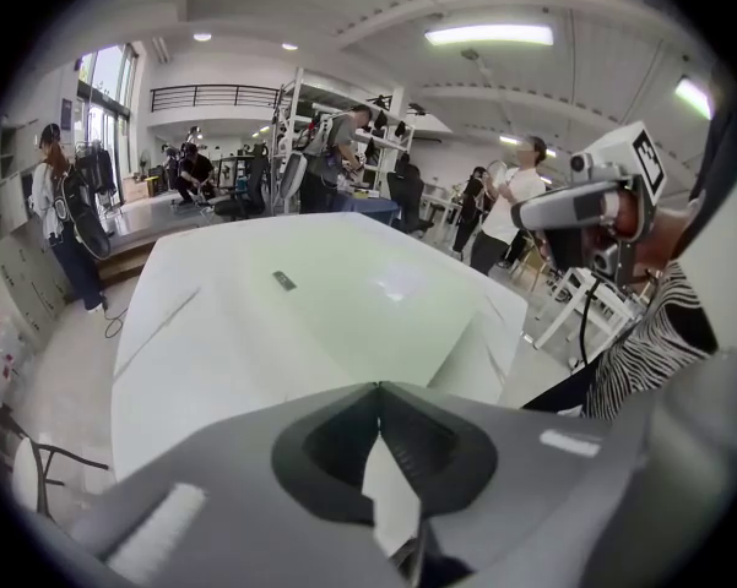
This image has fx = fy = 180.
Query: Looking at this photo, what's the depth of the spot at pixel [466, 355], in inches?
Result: 8.7
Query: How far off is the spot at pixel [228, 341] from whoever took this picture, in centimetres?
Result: 17.6
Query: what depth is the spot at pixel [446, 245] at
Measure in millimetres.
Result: 3329
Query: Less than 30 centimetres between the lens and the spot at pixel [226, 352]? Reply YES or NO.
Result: YES
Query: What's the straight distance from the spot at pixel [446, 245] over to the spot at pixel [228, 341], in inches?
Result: 145.6
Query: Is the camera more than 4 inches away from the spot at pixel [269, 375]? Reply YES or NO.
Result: YES
